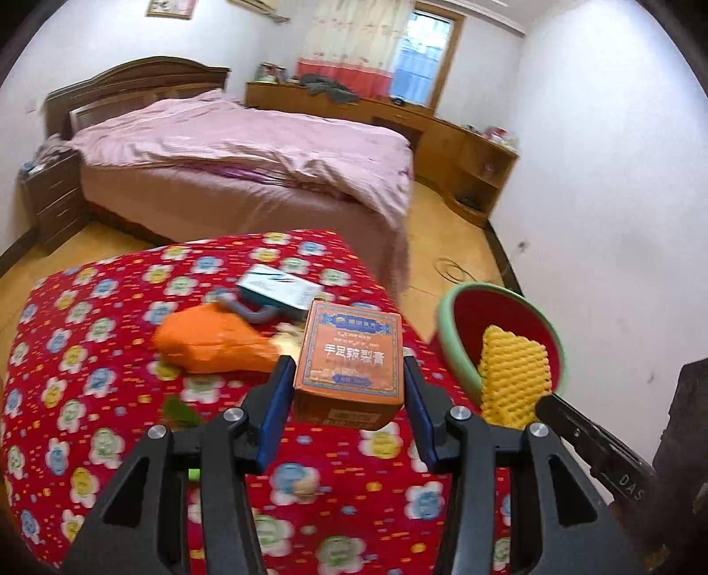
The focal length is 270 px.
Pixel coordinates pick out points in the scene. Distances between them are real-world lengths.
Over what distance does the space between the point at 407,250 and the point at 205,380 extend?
0.794m

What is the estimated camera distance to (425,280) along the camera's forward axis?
1455mm

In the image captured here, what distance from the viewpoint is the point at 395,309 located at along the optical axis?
1.169 ft

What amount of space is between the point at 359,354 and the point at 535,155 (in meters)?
2.238

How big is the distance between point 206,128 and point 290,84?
215.4 cm

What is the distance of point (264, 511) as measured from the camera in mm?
151

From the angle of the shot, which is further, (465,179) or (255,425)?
(465,179)

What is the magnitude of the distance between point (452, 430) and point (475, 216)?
2623mm

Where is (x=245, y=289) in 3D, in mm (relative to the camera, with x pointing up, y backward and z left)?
(3, -299, 122)

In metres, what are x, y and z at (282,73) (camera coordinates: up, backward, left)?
(2.854, -2.612, 0.892)

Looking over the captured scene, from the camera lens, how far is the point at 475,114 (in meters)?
2.510

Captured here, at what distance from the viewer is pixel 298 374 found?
0.329 feet

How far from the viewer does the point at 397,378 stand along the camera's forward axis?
0.344 ft

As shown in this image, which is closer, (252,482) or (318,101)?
(252,482)

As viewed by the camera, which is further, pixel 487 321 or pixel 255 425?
pixel 487 321

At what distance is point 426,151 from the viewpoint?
2650 mm

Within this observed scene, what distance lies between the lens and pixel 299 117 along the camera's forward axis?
1.865 meters

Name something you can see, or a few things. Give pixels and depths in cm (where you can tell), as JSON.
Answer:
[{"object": "orange cardboard box", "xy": [352, 358], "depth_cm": 10.9}, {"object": "orange bag", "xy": [208, 341], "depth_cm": 21.9}, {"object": "red smiley-flower tablecloth", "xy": [88, 376]}, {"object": "pink-covered bed", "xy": [248, 155], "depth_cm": 85.2}, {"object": "bin", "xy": [451, 349], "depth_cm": 30.7}, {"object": "white-teal box", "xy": [279, 287], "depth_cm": 31.0}]
